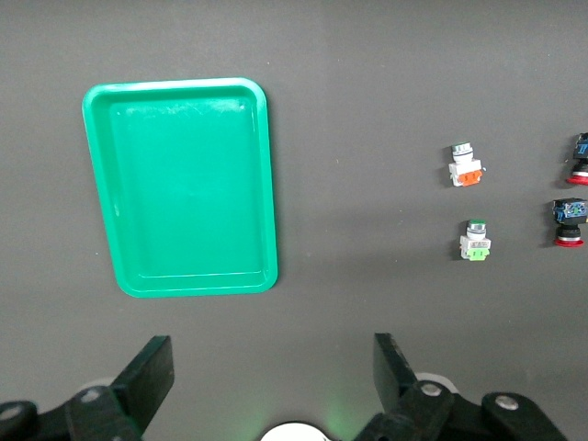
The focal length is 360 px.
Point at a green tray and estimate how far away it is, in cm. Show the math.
Location: (180, 147)
Edges: (173, 80), (187, 295)
Size in pixels = √((187 - 173)² + (295 - 80)²) = 215 px
Actual size ≈ 33.2 cm
Distance from the camera = focal length × actual size / size in pixels = 360 × 33.2 / 215 = 55.6 cm
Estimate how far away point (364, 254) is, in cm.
59.9
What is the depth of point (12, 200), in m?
0.567
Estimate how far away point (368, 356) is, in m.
0.653
